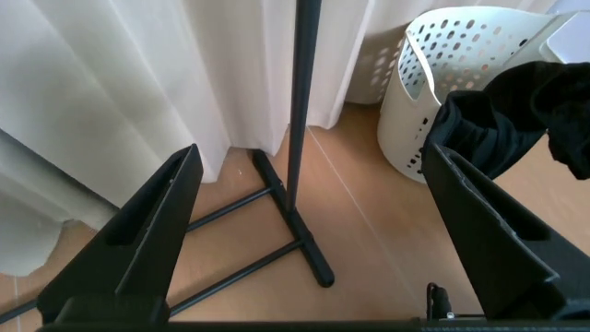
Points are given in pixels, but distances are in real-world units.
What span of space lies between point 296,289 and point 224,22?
1.972 ft

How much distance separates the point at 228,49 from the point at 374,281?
24.79 inches

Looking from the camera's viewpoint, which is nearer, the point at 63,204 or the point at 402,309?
the point at 63,204

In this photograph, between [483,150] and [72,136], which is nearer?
[72,136]

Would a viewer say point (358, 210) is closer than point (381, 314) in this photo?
No

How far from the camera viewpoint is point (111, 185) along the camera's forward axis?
622mm

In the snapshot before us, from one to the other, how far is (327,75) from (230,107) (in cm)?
24.4

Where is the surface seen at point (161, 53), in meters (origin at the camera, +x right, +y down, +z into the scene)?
(-0.195, -0.167, 0.452)

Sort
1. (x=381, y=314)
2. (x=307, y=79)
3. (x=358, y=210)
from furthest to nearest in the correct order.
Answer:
1. (x=358, y=210)
2. (x=381, y=314)
3. (x=307, y=79)

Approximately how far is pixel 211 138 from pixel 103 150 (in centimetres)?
22.8

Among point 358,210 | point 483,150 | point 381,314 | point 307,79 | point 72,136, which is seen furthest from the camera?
point 358,210

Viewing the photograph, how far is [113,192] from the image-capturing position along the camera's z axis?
25.11 inches

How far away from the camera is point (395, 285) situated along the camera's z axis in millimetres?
749

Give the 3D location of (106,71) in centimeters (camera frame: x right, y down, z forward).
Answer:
(-28.4, -14.4, 46.2)

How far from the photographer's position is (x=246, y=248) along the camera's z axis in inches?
30.55

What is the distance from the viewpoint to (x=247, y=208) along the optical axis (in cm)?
82.5

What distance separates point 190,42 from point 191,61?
3.2cm

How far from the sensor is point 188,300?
699mm

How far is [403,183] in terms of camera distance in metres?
0.88

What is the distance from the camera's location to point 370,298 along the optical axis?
0.73 m

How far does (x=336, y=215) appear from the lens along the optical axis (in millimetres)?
830

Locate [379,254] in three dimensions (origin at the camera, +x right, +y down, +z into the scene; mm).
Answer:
(228, 231, 785)

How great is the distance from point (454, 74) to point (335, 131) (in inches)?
15.67
